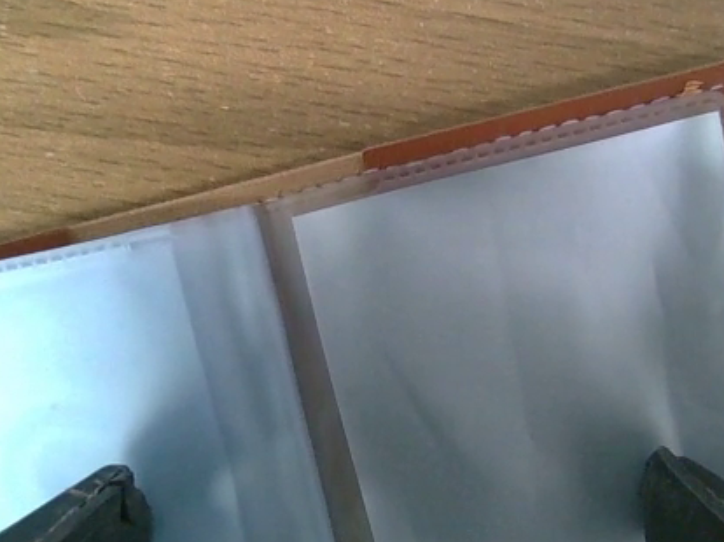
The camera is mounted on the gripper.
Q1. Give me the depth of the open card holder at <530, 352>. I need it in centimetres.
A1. It's 9.3 centimetres away.

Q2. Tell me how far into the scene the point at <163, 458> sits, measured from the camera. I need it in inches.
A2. That's 3.8 inches.

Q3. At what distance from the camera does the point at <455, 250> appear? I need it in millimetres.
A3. Around 93 millimetres.

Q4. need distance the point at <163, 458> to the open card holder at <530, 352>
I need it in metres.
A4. Straight line: 0.053 metres.

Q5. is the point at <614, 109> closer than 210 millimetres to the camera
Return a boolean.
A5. True

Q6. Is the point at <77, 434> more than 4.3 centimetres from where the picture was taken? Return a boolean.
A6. True

